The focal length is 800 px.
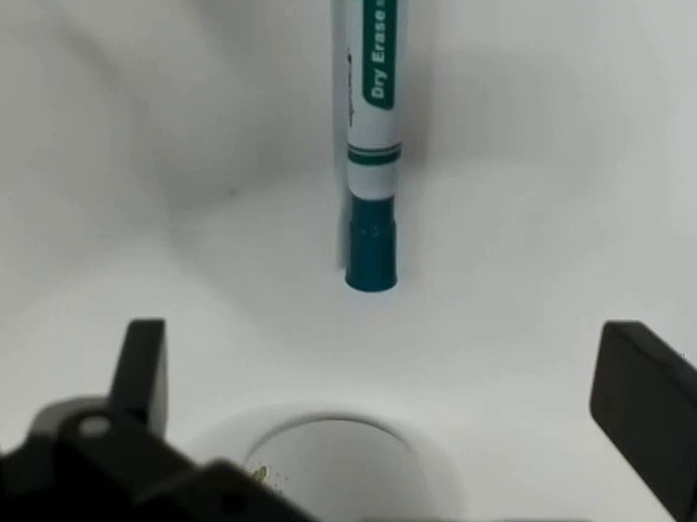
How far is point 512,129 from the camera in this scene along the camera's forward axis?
0.889ft

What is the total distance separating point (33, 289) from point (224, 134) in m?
0.093

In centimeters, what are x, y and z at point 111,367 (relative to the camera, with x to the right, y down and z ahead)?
(-9.2, 4.2, 30.0)

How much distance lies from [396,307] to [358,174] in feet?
0.217

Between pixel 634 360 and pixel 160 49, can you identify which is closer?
pixel 634 360

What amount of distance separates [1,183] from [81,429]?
17.4cm

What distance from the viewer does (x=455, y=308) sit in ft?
1.001

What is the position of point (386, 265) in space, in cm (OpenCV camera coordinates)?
(1.2, 0.2, 27.5)

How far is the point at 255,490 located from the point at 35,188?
0.649 ft

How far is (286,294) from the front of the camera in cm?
29.3

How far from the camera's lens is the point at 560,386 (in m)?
0.331

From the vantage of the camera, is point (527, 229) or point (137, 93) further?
point (527, 229)

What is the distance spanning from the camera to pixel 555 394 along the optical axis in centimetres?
33.3

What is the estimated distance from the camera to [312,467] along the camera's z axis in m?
0.296

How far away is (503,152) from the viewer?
0.903 ft

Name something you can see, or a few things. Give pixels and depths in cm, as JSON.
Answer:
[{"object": "marker", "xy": [376, 60], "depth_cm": 23.0}, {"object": "mug", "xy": [341, 468], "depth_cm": 29.4}]

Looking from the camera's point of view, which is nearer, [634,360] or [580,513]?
[634,360]

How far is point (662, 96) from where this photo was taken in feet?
0.894
